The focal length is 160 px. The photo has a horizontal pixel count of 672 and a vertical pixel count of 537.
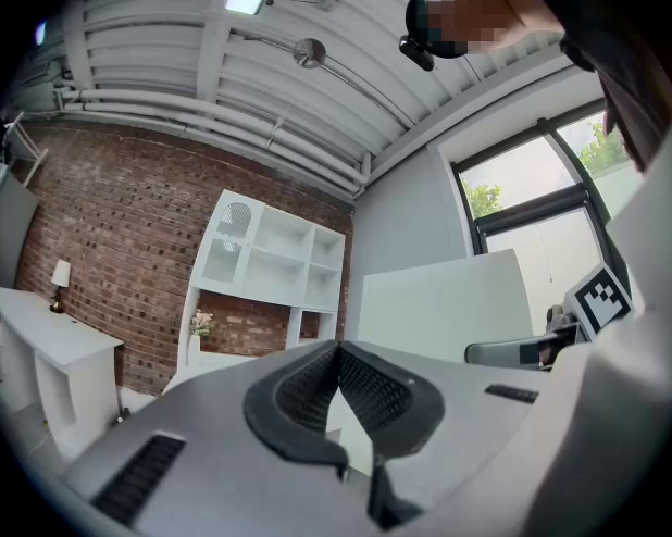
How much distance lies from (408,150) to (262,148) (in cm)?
141.1

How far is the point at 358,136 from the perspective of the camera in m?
1.426

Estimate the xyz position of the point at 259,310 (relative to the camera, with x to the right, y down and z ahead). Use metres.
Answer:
(-0.604, 0.333, 1.213)

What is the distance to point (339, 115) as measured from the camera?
4.014ft

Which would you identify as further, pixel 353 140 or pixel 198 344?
pixel 353 140

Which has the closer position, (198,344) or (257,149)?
(198,344)

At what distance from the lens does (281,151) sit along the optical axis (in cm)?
123.7

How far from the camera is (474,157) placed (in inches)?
43.79

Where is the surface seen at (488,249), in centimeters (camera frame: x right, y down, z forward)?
(117.1, -13.8, 97.8)

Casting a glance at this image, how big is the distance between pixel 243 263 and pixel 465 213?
172.1 cm

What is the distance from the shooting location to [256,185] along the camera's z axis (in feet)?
4.486

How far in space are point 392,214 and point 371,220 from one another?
0.276 m

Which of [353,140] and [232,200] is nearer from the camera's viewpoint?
[232,200]

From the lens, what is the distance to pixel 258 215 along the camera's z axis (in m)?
1.016

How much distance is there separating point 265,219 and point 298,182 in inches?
27.74

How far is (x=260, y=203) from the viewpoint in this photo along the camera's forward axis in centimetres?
103.7

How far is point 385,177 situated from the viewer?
5.543 ft
